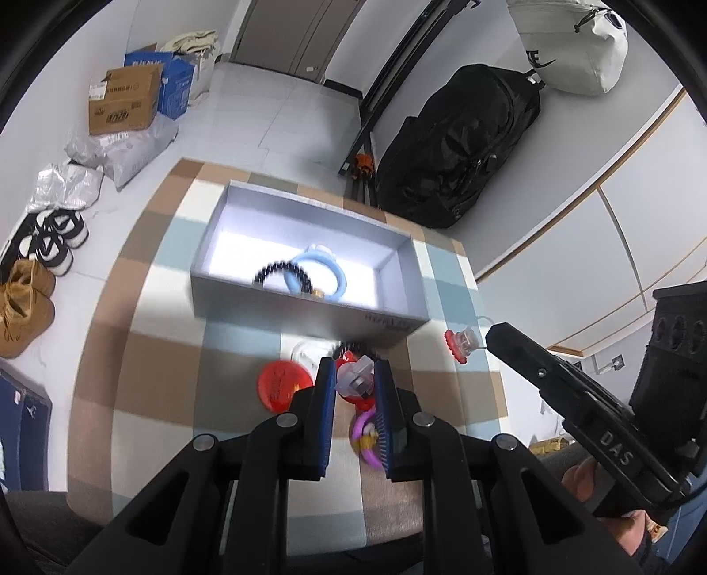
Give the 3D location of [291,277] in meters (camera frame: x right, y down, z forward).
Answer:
(-0.055, -0.022, 0.239)

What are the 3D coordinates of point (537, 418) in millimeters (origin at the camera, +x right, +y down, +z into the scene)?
(862, 544, 967)

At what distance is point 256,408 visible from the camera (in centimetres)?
18.1

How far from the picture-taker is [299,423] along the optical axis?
78 mm

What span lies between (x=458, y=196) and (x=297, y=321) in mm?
450

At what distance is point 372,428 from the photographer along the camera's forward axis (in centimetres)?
20.2

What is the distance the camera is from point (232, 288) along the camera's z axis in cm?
16.0

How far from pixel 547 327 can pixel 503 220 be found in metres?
0.560

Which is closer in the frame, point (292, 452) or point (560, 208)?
point (292, 452)

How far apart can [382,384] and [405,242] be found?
19.6cm

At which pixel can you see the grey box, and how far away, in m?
(309, 309), 0.188 m

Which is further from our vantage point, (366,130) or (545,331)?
(366,130)

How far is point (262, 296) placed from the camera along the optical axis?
170 mm

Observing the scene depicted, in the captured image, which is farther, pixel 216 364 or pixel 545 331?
pixel 545 331

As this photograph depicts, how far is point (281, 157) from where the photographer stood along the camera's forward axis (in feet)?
3.351

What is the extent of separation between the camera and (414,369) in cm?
26.1

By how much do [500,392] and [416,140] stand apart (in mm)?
506

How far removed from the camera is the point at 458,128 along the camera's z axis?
1.311 feet
